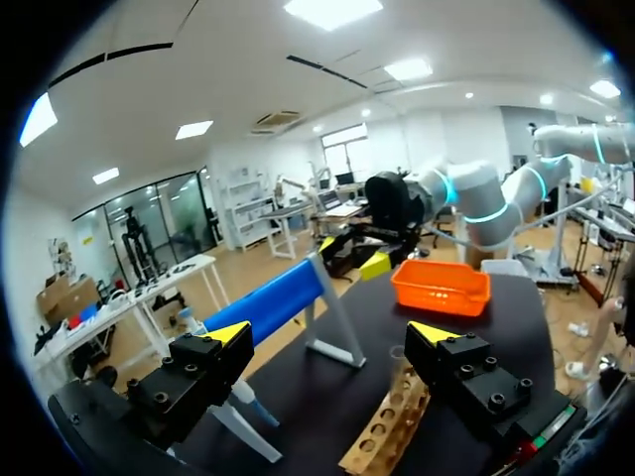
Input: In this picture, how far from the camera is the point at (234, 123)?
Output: about 312.8 cm
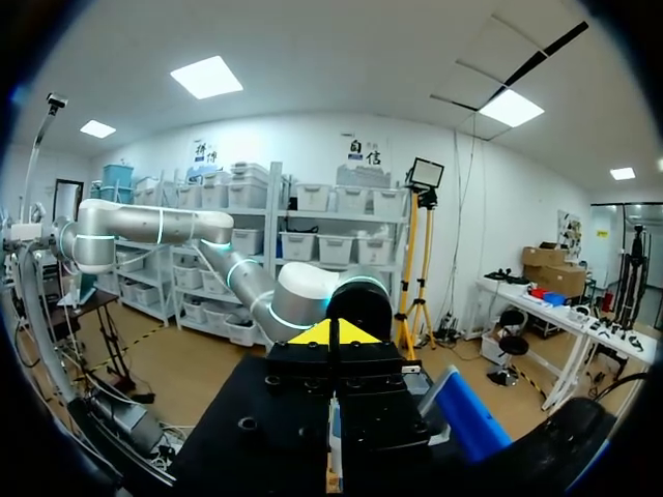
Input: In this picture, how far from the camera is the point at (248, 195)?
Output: about 179.8 cm
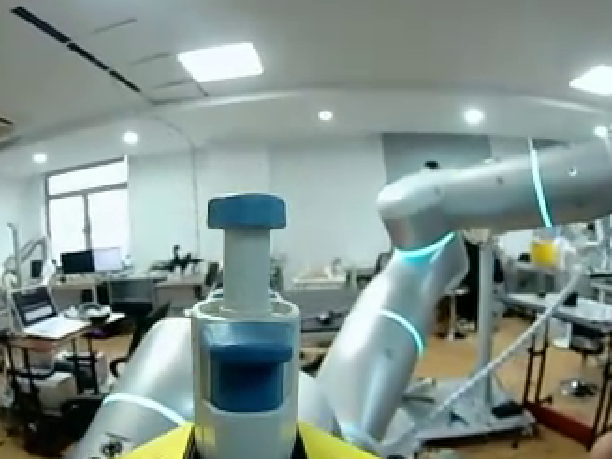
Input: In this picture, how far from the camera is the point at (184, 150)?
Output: about 543.1 cm
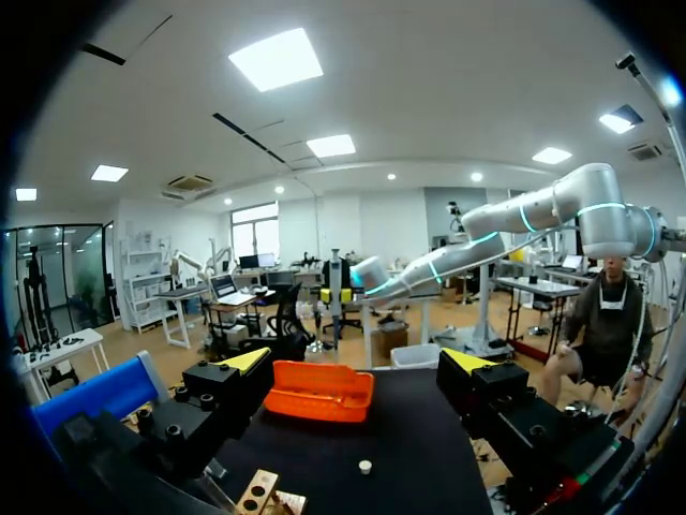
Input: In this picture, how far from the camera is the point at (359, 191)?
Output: about 522.4 cm
